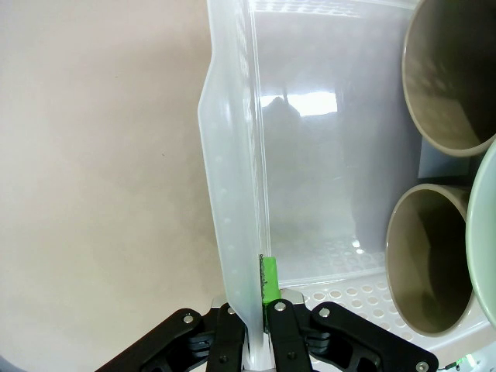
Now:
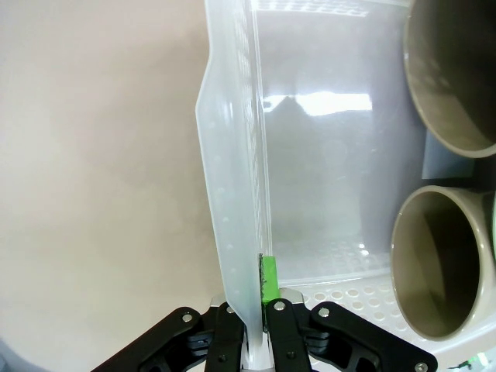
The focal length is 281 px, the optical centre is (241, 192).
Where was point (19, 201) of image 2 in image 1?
out of view
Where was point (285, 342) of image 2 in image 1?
on the gripper
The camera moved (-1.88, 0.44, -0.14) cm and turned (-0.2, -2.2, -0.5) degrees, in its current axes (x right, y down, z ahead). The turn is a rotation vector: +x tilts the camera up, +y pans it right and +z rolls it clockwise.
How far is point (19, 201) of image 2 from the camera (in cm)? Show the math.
In image 1: out of view, so can't triangulate
Estimated depth ≈ 17.8 cm
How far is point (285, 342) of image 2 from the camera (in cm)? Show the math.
In image 1: it moves with the camera, so can't triangulate
Estimated depth ≈ 8.0 cm
